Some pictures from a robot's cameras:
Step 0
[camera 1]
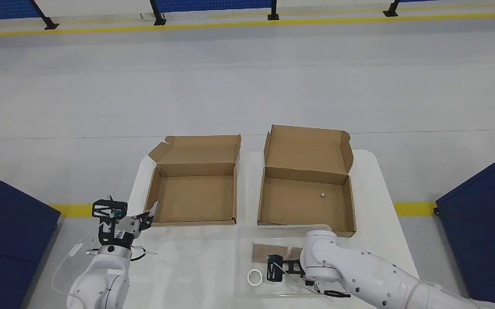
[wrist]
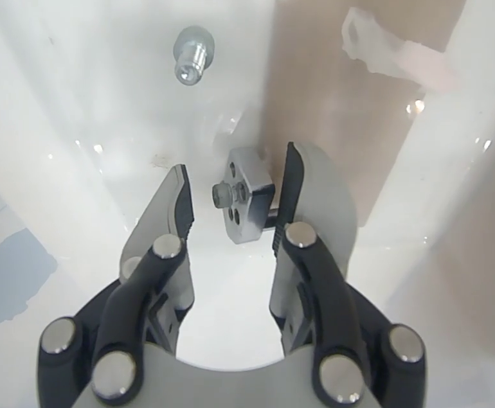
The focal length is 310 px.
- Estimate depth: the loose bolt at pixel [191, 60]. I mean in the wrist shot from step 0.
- The depth at the loose bolt at pixel [191, 60] is 3.2 inches.
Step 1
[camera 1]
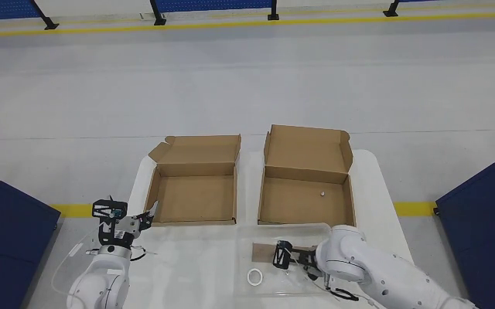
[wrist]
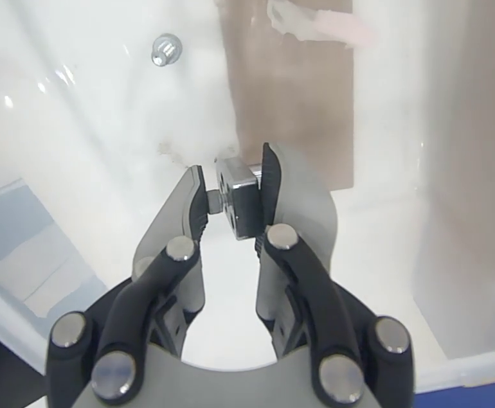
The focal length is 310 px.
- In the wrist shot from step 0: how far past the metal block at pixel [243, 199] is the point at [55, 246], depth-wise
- Along the optical axis, the point at [55, 246] is offset behind the metal block at pixel [243, 199] by 2.3 inches.
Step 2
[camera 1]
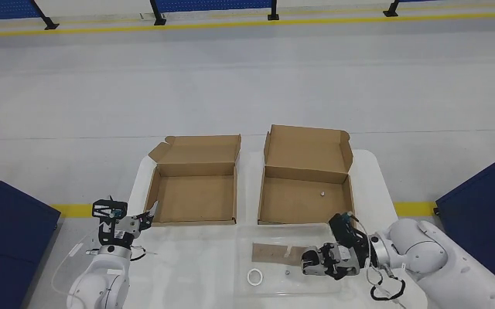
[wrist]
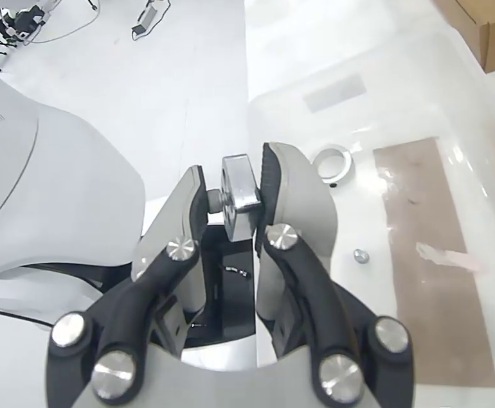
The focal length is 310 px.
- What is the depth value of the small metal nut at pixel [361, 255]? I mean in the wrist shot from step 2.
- Seen from the camera, the small metal nut at pixel [361, 255] lies at a depth of 12.0 inches.
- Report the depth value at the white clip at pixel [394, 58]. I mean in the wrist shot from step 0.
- The distance between the lens and the white clip at pixel [394, 58] is 4.0 inches.
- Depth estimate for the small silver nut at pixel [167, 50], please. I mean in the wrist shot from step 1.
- The estimated depth of the small silver nut at pixel [167, 50] from the camera is 5.2 inches.
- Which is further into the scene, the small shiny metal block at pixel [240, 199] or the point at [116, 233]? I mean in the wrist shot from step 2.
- Ranking the small shiny metal block at pixel [240, 199] and the point at [116, 233] by depth, the farther comes out as the point at [116, 233].
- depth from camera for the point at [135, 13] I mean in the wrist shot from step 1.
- The z-distance from the camera to the point at [135, 13] is 4.8 inches.
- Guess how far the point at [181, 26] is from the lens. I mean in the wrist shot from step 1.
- Relative to the camera, the point at [181, 26] sits at a depth of 5.0 inches.
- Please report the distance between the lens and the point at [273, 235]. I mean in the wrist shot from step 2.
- The range from the camera to the point at [273, 235] is 3.6 inches.
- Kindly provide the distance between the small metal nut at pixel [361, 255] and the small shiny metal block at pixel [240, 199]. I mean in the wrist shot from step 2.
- The direct distance between the small metal nut at pixel [361, 255] and the small shiny metal block at pixel [240, 199] works out to 8.9 inches.
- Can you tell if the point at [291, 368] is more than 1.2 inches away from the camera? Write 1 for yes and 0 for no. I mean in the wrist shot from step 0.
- 1
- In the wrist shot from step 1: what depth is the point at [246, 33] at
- Along the camera's viewing axis, the point at [246, 33] is 5.2 inches out.
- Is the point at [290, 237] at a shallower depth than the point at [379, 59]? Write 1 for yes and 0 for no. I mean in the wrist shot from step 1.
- 1
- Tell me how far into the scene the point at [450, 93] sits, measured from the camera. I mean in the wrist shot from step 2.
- The depth of the point at [450, 93] is 12.3 inches.
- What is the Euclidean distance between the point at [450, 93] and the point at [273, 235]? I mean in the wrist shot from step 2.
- The distance separating the point at [450, 93] and the point at [273, 235] is roughly 12.7 inches.
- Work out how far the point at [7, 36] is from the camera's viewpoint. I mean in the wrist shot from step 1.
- The point at [7, 36] has a depth from the camera of 4.8 inches.
